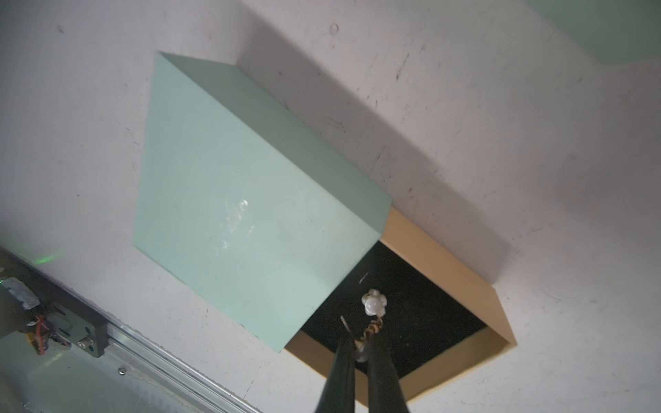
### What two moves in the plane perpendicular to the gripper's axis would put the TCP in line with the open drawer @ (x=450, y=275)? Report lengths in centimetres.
4.2 cm to the right, 2.2 cm up

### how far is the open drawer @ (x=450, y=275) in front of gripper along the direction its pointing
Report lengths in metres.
0.015 m

